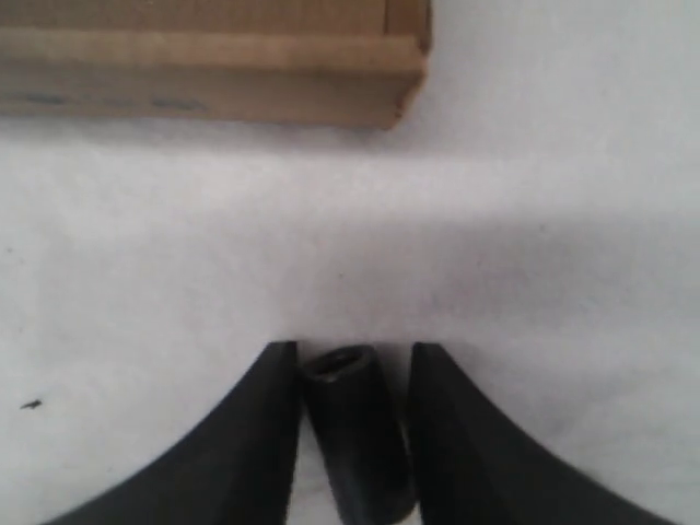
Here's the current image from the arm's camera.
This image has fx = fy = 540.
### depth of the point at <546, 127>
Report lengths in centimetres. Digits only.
12.3

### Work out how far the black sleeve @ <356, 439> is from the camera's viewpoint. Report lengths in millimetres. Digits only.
105

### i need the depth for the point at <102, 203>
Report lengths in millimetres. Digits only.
119

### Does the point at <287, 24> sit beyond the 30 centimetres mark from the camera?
nope

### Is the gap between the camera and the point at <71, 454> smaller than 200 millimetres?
yep

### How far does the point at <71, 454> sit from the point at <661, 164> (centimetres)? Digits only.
14.8

